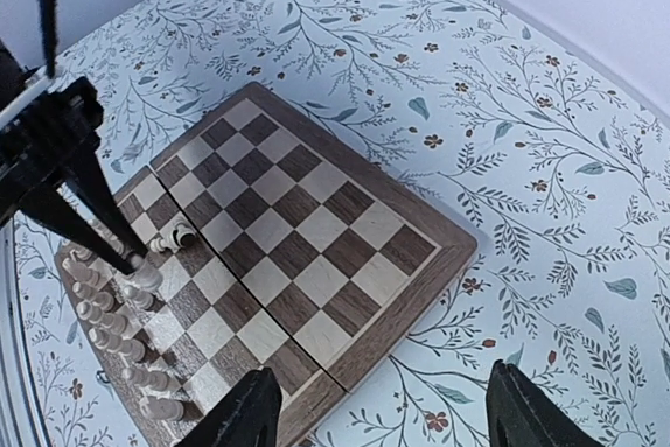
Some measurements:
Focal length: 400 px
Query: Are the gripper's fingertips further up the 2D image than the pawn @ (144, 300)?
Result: nope
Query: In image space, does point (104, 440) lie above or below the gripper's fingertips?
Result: below
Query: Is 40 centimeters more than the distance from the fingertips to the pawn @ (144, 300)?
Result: yep
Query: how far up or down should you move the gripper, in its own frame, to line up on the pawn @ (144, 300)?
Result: down 11.3 centimeters
